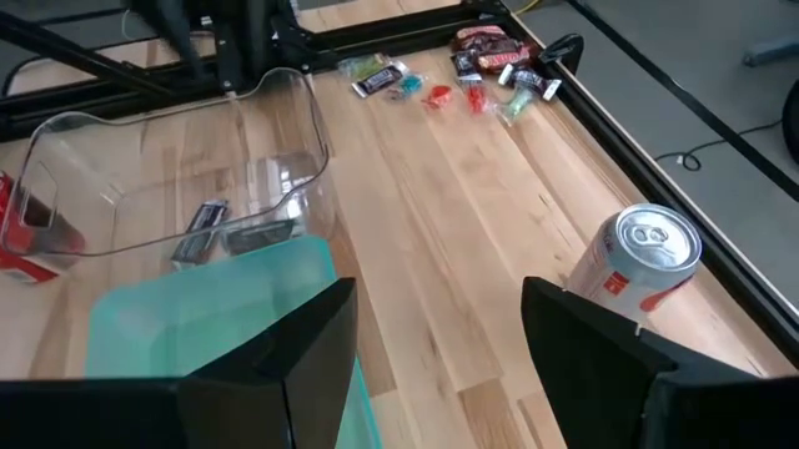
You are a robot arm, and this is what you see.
### How distant is the can at [639, 260] from the gripper fingertips? Reply in plain English.
Something like 20.7 cm.

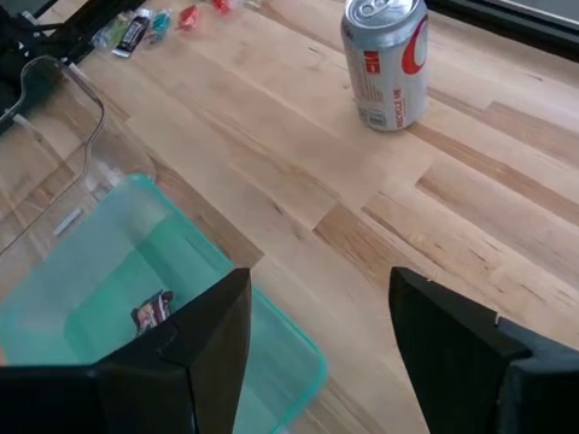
### How distant is the can at [384, 29] from the gripper fingertips? Reply in plain English.
Something like 23.3 cm.

